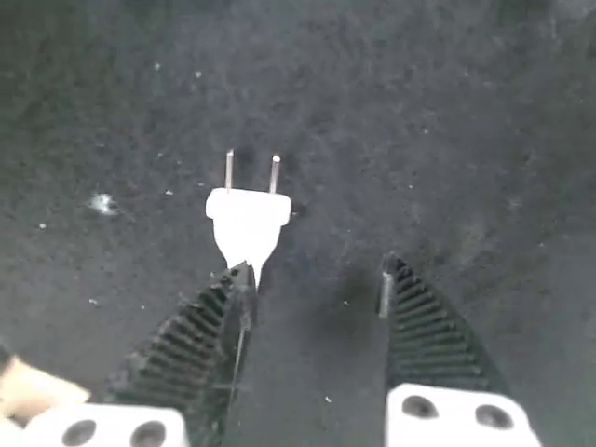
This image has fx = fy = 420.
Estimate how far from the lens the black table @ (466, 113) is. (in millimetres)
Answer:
Looks like 121 mm.
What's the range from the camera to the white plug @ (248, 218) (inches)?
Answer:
Depth: 5.1 in.
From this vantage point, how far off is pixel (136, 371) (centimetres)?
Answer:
About 8.6 cm from the camera.
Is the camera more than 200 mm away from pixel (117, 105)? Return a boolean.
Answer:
false
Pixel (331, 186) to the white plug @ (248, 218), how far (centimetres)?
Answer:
About 2.7 cm apart.
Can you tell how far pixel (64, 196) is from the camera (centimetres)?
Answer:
It's roughly 12.9 cm from the lens.
